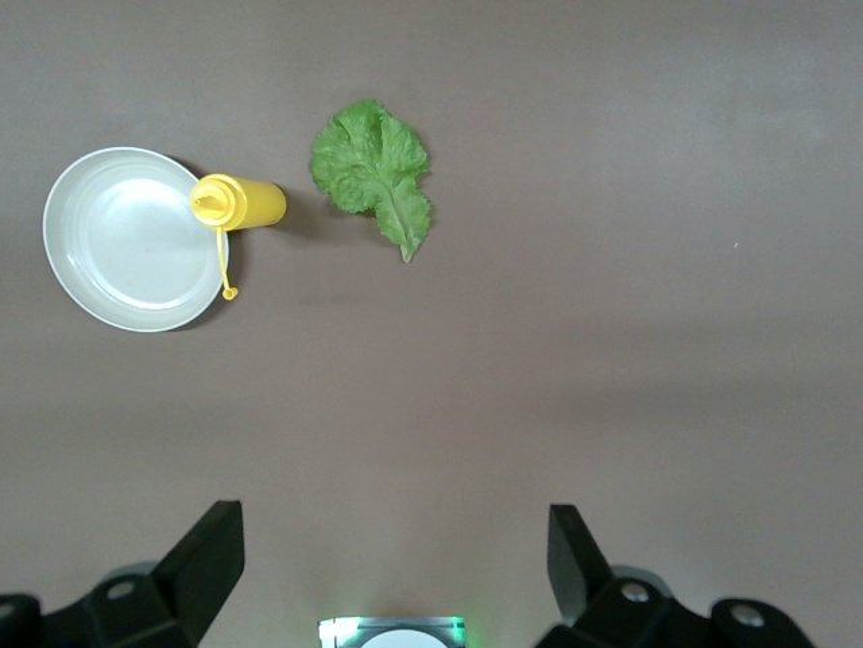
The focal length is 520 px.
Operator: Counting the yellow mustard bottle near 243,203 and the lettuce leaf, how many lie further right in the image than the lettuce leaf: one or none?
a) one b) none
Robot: b) none
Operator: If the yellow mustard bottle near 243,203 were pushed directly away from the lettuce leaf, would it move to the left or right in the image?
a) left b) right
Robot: a) left
